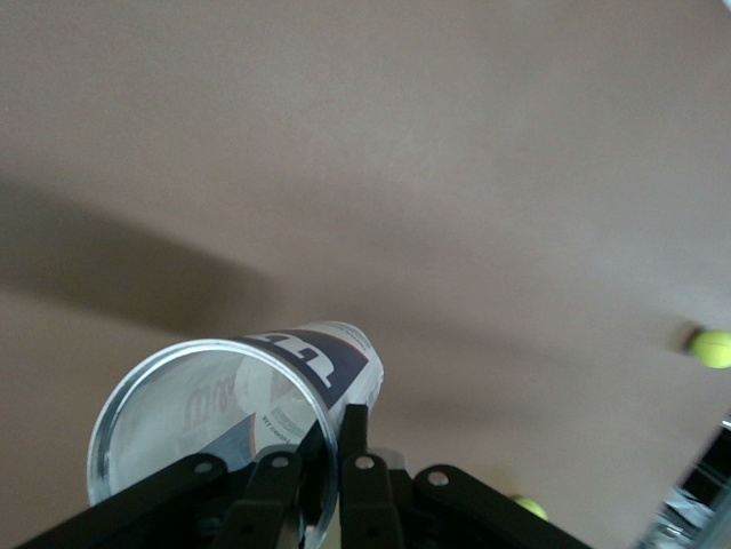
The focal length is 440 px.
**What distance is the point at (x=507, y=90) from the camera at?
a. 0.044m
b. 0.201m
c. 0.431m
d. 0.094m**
c. 0.431m

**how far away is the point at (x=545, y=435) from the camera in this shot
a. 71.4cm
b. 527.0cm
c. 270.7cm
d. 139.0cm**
a. 71.4cm

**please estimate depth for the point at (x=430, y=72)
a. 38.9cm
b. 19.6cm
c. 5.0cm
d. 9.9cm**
a. 38.9cm

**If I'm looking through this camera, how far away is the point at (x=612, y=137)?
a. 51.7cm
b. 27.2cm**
a. 51.7cm

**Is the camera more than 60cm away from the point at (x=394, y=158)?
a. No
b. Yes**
a. No

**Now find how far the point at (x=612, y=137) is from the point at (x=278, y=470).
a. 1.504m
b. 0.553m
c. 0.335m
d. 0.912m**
b. 0.553m

